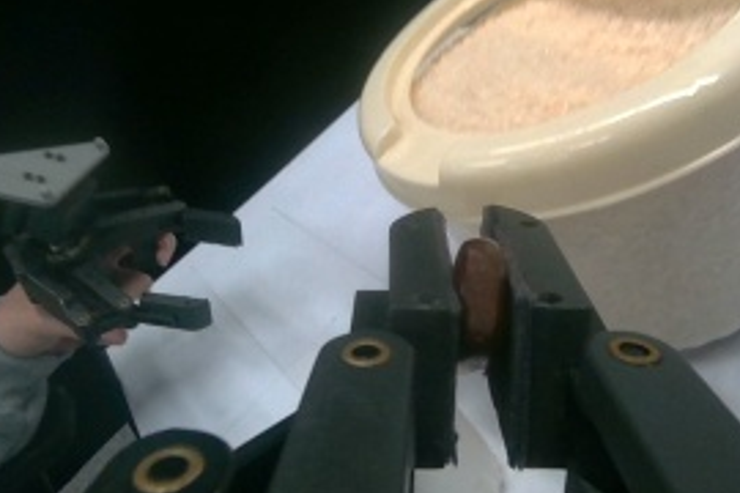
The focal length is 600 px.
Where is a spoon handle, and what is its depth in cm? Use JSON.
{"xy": [481, 294], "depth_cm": 9.1}
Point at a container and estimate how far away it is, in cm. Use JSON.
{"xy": [656, 127], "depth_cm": 17.4}
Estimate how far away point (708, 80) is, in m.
0.172
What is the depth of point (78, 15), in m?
1.043
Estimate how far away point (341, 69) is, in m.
1.369
